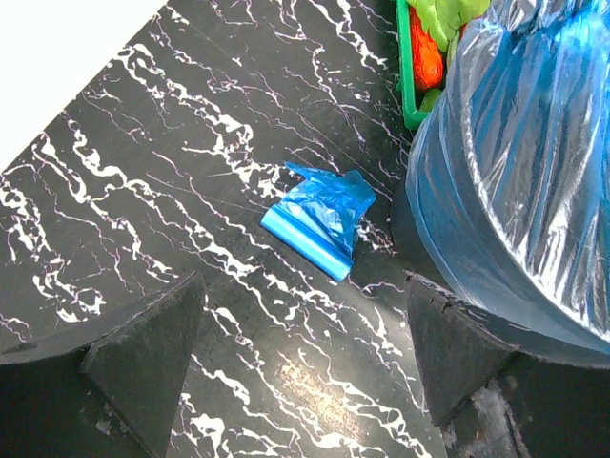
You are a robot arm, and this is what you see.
Q: In the picture, would the blue wad at 316,217 be moved right or left to get to the green tray at 414,116?
[1] right [2] left
A: 1
Q: The green tray at 414,116 is the goal: which vertical direction on screen gets the blue wad at 316,217 there?
[1] up [2] down
A: 1
